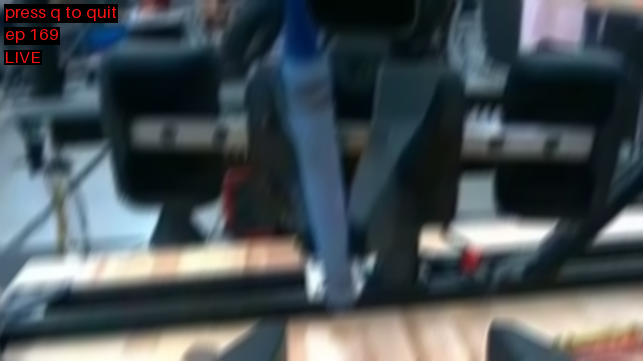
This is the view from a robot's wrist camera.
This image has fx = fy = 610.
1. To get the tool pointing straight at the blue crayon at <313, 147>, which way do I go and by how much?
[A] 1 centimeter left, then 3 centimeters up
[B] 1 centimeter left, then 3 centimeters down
A
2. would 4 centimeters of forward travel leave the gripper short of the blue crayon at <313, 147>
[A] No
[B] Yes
A
